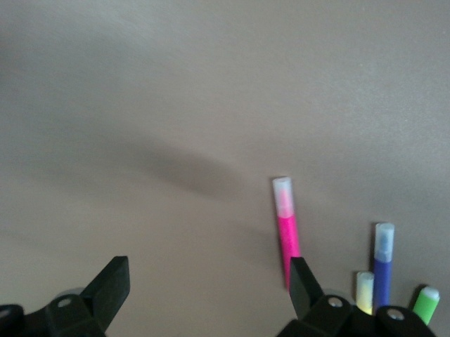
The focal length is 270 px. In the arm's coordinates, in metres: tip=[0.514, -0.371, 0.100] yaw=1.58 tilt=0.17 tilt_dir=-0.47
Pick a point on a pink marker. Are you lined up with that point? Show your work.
Pink marker: pixel (287, 232)
Where the gripper would land: (224, 209)
Gap right in the image ≈ 0.060 m
Gap up in the image ≈ -0.021 m
Image right, in the arm's axes = (cos(yaw), sin(yaw)) = (cos(1.58), sin(1.58)) = (-0.009, 1.000)
Image up, in the arm's axes = (-sin(yaw), cos(yaw)) = (-1.000, -0.009)
Move = gap right × image right + gap up × image up = 0.060 × (-0.009, 1.000) + (-0.021) × (-1.000, -0.009) = (0.020, 0.060) m
Goal = tip + move = (0.514, -0.371) + (0.020, 0.060) = (0.534, -0.311) m
Distance to move = √(0.020² + 0.060²) = 0.063 m
Lined up (within 0.02 m)? 0.063 ≥ 0.02, so no
